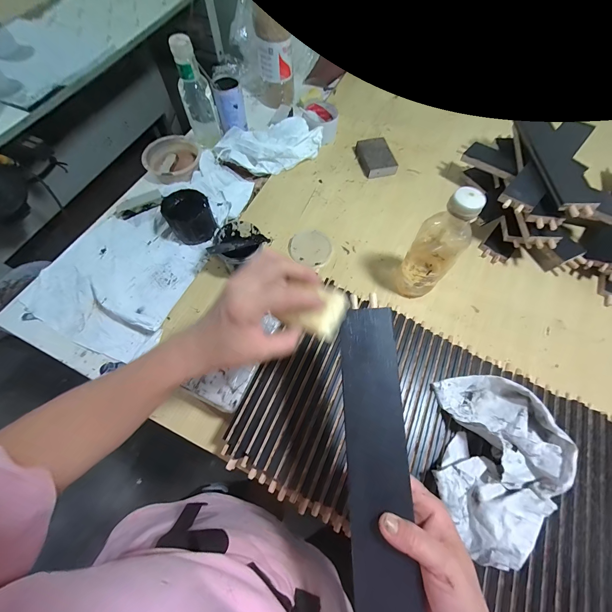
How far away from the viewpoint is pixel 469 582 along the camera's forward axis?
0.715 feet

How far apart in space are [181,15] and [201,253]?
1111 millimetres

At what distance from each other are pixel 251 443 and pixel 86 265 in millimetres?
467

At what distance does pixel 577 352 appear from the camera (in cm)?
49.3

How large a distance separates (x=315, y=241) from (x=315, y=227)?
0.044 metres

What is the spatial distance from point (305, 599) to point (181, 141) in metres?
0.860

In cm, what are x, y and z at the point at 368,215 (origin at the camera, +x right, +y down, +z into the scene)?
(13.3, -19.3, 60.6)

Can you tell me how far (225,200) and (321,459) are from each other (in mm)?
547

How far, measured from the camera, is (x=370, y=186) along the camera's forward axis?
64.1 cm

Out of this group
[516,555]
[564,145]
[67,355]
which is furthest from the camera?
[564,145]

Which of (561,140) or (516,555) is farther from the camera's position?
(561,140)

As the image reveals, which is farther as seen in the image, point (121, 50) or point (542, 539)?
point (121, 50)

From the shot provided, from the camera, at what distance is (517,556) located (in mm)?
290

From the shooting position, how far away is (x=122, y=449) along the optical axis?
43.26 inches

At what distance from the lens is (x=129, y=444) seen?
111.9 cm

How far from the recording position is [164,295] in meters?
0.541

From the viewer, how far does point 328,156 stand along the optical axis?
0.681 meters

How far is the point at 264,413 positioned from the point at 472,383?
0.297 m

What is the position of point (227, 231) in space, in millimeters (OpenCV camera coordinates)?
(-140, -134, 509)

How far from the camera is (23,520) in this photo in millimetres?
220

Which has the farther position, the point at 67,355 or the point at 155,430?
the point at 155,430

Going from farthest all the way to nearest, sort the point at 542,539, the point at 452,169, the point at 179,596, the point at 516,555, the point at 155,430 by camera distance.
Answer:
the point at 155,430
the point at 452,169
the point at 542,539
the point at 516,555
the point at 179,596

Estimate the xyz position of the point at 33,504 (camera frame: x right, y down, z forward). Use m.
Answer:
(-0.222, 0.162, 0.231)
